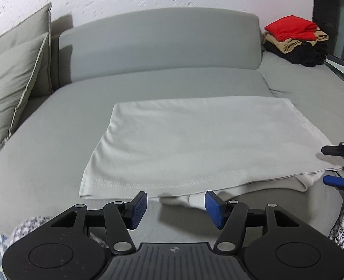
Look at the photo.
* **depth to the pale grey shirt seen at (198, 142):** 270mm
* **d(the grey sofa seat seen at (43, 137), the pale grey shirt seen at (198, 142)):** 343mm
* **the surface at (180, 47) depth value:** 598mm
* **the grey sofa seat seen at (43, 137) observed depth:** 333mm
